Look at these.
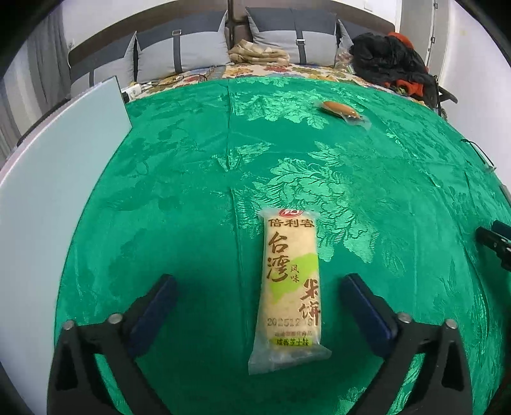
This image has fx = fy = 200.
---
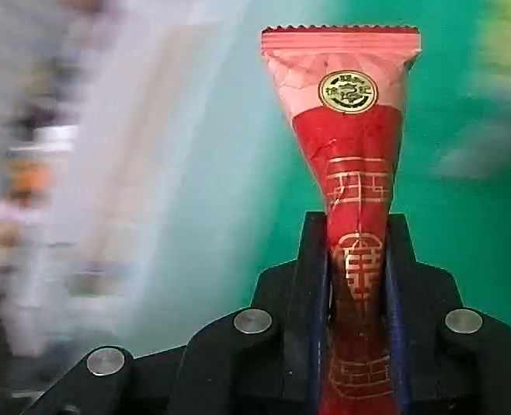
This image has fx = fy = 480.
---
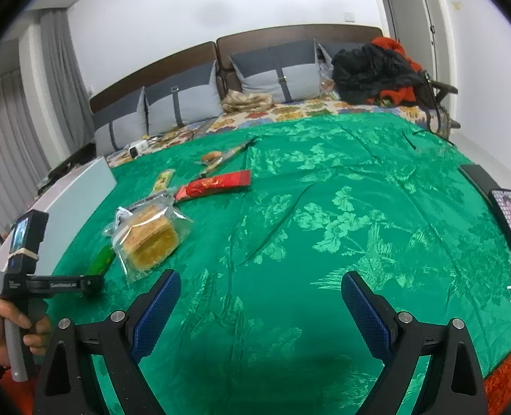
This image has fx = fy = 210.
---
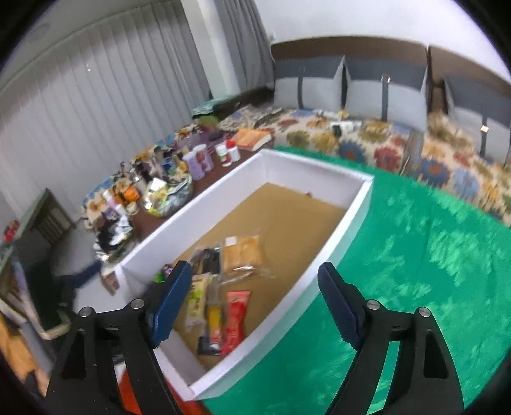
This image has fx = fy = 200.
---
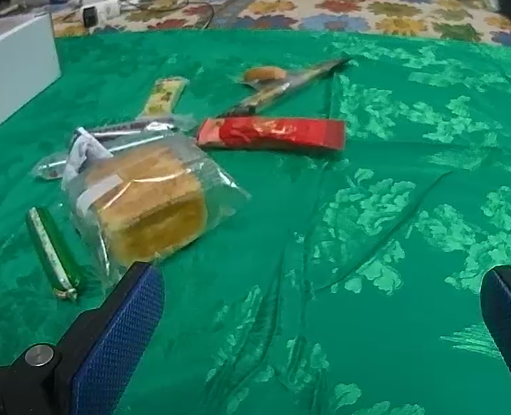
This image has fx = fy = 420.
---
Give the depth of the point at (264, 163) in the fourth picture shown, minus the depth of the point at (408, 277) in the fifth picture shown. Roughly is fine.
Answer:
30 cm
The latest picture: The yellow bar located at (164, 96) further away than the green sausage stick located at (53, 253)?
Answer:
yes
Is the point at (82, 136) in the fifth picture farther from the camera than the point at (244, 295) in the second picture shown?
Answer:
no
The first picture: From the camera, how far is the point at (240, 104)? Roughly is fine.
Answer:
approx. 27 cm
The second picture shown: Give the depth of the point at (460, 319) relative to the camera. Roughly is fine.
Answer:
approx. 8 cm
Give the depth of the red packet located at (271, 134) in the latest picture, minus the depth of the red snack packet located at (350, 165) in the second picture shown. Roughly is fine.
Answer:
25 cm
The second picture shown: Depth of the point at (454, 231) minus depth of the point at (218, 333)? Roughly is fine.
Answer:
approx. 18 cm
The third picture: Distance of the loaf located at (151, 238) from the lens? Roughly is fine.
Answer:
approx. 23 cm
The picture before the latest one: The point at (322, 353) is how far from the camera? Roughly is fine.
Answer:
approx. 24 cm
